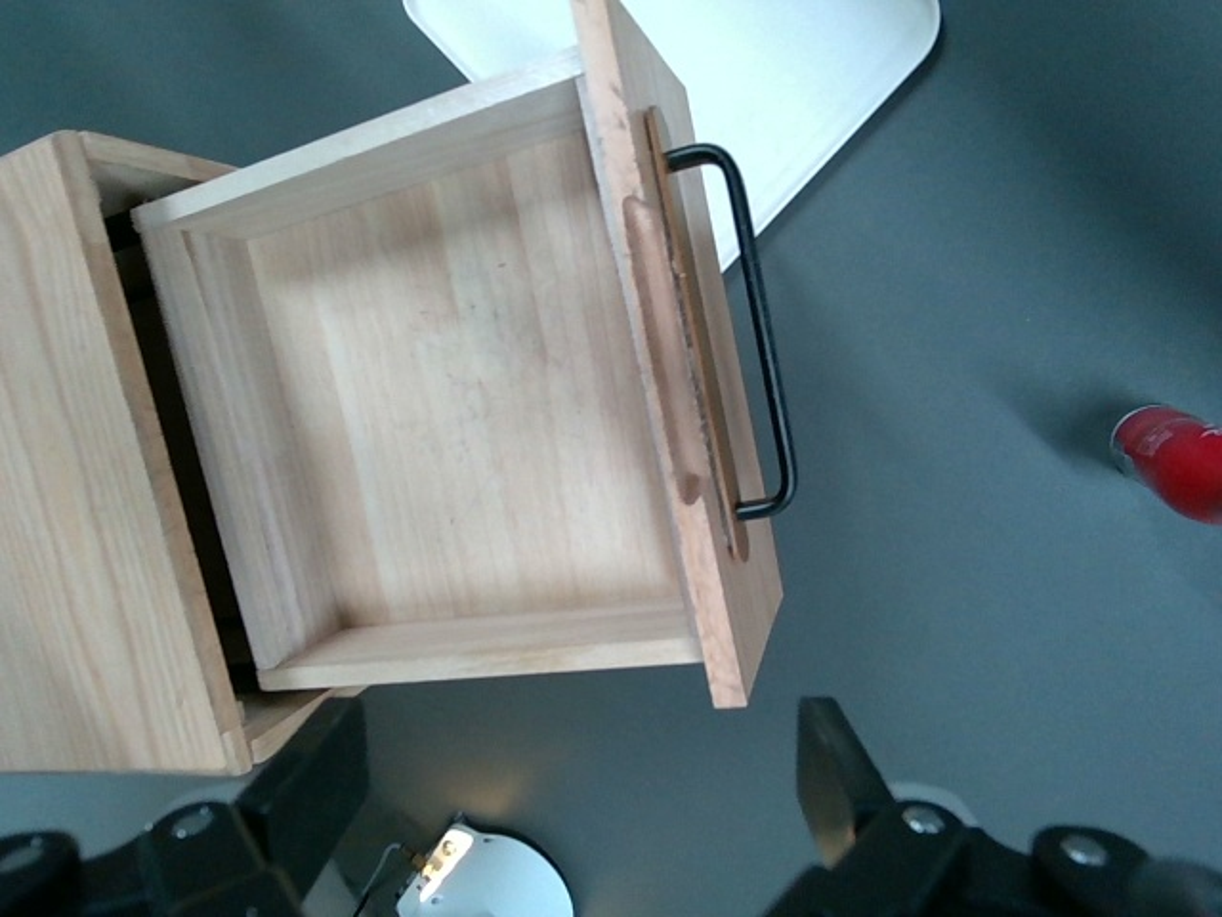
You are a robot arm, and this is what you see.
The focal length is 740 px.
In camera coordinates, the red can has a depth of 41.1 centimeters.
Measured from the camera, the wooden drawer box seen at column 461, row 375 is 45.2 centimeters away.
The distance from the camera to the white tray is 54.3 centimeters.
